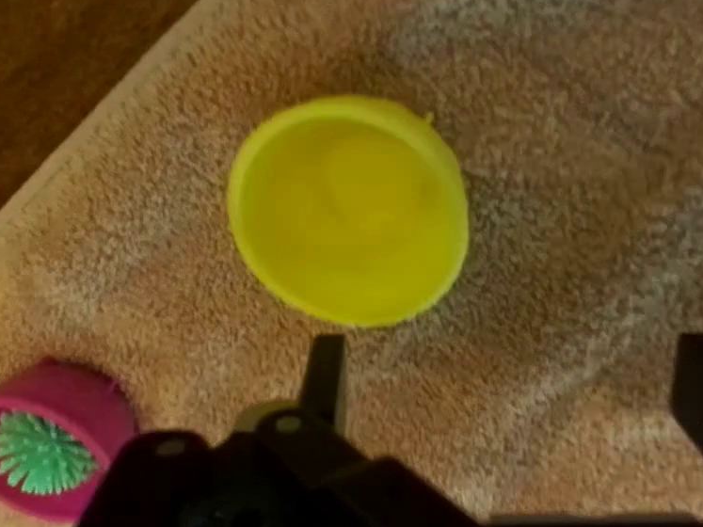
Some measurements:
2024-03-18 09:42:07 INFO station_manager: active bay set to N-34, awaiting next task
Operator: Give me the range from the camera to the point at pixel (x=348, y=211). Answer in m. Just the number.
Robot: 0.197
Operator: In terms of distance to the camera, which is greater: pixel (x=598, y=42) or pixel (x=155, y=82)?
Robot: pixel (x=155, y=82)
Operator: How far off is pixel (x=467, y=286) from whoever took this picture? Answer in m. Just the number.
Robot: 0.210
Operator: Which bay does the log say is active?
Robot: The active bay is N-34.
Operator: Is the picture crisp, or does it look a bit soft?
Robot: It looks a bit soft, with fine details slightly blurred.
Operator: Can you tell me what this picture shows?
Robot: A round yellow cup or bowl sits on a tan towel, with a pink cup holding a spiky green object at the lower left and dark gripper parts along the bottom and right edges.
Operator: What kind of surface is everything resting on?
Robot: It's a fuzzy, tan-coloured cloth that looks like a towel.
